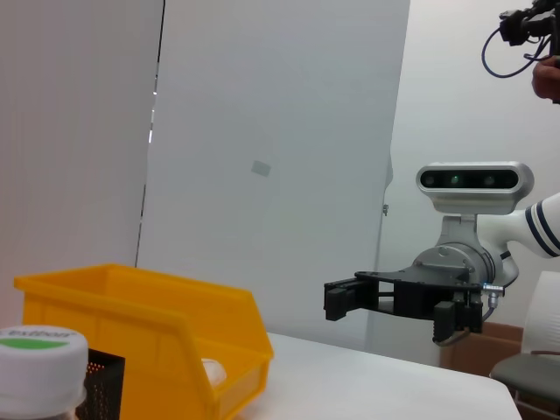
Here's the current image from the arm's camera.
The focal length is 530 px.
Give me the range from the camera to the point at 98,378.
0.331 meters
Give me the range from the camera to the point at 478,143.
2.539 meters
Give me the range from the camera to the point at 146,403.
0.461 meters
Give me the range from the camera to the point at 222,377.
0.539 meters
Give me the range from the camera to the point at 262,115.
0.862 meters
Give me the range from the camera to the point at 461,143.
2.553 meters
